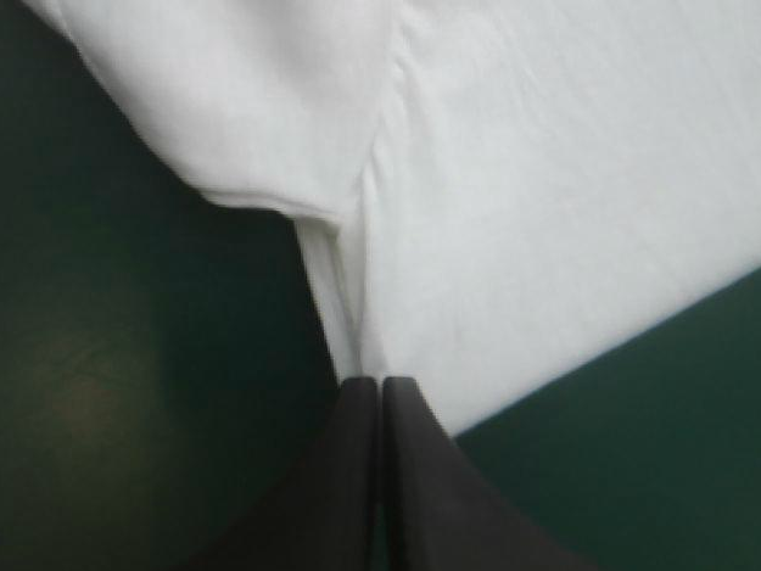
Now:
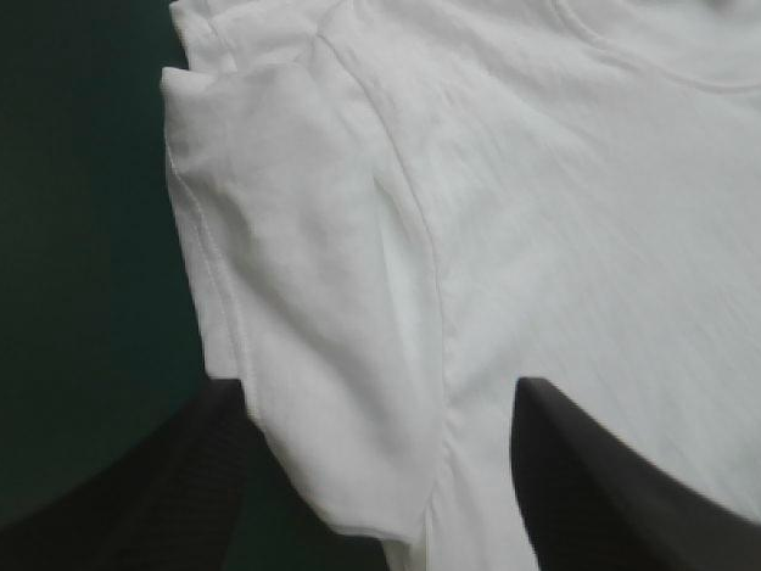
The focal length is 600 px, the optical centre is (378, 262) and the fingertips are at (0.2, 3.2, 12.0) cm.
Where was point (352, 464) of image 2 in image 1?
[236, 92]
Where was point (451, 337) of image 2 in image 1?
out of view
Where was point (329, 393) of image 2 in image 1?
out of view
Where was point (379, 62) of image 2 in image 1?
out of view
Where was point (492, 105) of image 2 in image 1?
out of view
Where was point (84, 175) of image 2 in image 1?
out of view
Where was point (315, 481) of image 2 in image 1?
[168, 118]
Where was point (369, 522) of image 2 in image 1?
[265, 185]
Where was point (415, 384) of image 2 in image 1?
out of view
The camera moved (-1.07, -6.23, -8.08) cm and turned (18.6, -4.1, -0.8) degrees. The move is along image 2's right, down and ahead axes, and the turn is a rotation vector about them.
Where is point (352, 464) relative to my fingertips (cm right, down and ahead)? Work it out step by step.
In image 1: (236, 92)
Lens distortion: small
Without the rotation = (236, 92) rotated by (-18.6, 4.1, 0.8) degrees = (286, 291)
Shift in y = 291 - 464 = -173 px
Pixels from centre = 291 - 262 = 29 px
Depth = (focal length × move down - pixels from centre × move ahead) / shift = (600 × (-6.23) - 29 × (-8.08)) / (-173) = (-3738 - (-234.32)) / (-173) = -3503.68 / (-173) = 20.3 cm
Right of the camera = (x - centre x) × depth / focal length = (352 - 378) × 20.3 / 600 = -0.9 cm
Down from the camera = (y - centre y) × depth / focal length = (464 - 262) × 20.3 / 600 = 6.8 cm
From the fingertips = (right, down, depth) - fingertips = (-0.9, 6.8, 20.3) - (0.2, 3.2, 12.0) = (-1.1, 3.6, 8.3) cm
Between the fingers? no
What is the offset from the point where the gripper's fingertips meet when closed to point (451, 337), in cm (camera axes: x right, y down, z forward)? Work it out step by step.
In image 1: out of view, so can't triangulate
Estimated depth ≈ 22.7 cm
Right of the camera = (x - centre x) × depth / focal length = (451 - 378) × 22.7 / 600 = 2.8 cm
Down from the camera = (y - centre y) × depth / focal length = (337 - 262) × 22.7 / 600 = 2.8 cm
From the fingertips = (right, down, depth) - fingertips = (2.8, 2.8, 22.7) - (0.2, 3.2, 12.0) = (2.6, -0.4, 10.7) cm
Between the fingers? no
